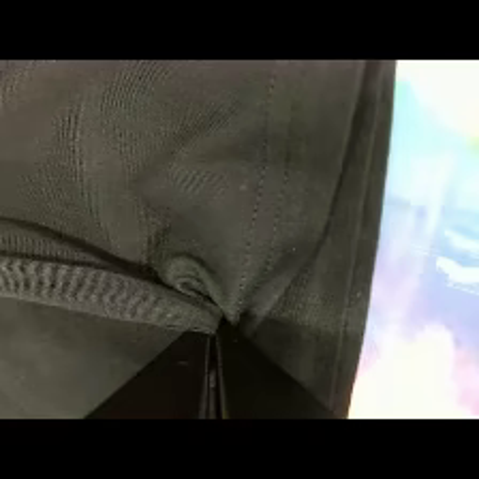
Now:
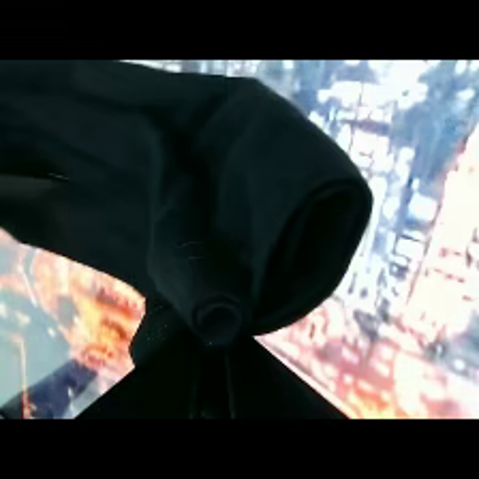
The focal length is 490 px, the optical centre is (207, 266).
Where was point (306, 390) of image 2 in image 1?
on the gripper
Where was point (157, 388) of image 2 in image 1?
on the gripper
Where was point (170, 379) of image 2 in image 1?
on the gripper
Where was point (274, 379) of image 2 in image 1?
on the gripper
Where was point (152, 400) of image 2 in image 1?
on the gripper
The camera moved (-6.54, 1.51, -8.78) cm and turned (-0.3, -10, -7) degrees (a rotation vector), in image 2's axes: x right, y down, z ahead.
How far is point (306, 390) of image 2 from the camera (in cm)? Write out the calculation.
In image 1: it moves with the camera, so can't triangulate
Depth by eye ≈ 13.3 cm
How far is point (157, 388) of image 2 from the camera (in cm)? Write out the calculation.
In image 1: it moves with the camera, so can't triangulate
Depth by eye ≈ 13.3 cm
